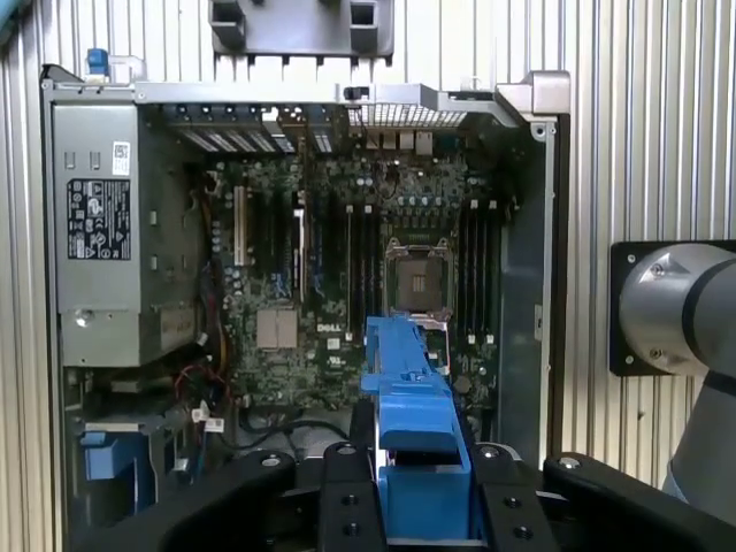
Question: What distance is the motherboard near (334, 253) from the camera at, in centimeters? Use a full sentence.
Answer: The motherboard near (334, 253) appears at a camera distance of 51.2 cm.

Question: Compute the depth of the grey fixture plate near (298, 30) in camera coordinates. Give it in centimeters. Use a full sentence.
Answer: The grey fixture plate near (298, 30) sits 51.3 cm from the camera.

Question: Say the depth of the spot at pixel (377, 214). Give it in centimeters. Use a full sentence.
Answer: The distance from the camera to the spot at pixel (377, 214) is 51.0 cm.

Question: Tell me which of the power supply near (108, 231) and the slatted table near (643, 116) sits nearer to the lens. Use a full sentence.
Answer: In the comparison between the power supply near (108, 231) and the slatted table near (643, 116), the closer to the camera is the power supply.

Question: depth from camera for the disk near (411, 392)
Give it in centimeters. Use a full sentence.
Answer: Looking through the camera, the disk near (411, 392) is about 13.5 cm away.

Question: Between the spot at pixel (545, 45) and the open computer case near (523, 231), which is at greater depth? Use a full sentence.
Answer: Checking the spot at pixel (545, 45) against the open computer case near (523, 231), the farther from the camera turns out to be the spot at pixel (545, 45).

